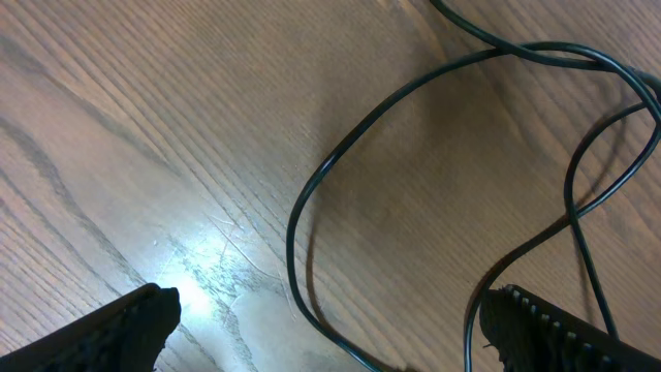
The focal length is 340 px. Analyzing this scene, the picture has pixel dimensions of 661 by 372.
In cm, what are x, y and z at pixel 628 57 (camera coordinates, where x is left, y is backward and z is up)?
(-21.8, -24.6, 9.5)

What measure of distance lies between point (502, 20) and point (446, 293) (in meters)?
0.20

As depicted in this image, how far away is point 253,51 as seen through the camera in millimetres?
229

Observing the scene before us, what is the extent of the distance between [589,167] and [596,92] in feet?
0.18

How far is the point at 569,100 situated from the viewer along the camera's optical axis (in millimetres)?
242

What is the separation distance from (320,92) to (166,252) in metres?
0.15

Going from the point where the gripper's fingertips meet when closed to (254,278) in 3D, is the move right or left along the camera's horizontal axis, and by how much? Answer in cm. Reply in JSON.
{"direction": "left", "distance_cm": 5.2}

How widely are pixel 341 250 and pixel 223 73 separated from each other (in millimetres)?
145

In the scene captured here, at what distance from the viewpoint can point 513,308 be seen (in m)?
0.09

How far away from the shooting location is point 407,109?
0.771ft

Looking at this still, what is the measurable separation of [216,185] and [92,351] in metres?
0.17

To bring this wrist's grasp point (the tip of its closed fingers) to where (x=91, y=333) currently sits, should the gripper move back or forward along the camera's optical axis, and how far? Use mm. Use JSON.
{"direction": "back", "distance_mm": 29}

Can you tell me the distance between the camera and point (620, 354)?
59 mm

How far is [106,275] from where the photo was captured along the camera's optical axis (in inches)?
8.71

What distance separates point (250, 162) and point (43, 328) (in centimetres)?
17.3

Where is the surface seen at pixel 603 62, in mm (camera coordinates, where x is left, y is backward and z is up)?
(-198, -242, 91)

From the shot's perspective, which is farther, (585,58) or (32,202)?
(585,58)

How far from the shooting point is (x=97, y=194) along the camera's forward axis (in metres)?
0.22

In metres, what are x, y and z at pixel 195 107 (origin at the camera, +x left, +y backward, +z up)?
(0.093, -0.226, 0.053)

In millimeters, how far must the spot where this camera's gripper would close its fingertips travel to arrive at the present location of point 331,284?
139

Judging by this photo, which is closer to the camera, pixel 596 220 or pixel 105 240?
pixel 105 240

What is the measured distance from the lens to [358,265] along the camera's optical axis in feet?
0.76

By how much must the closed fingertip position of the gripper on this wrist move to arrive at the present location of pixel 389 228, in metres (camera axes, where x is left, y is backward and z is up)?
(-0.040, -0.138, 0.004)

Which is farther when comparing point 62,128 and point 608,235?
point 608,235

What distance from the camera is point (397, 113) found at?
0.770ft
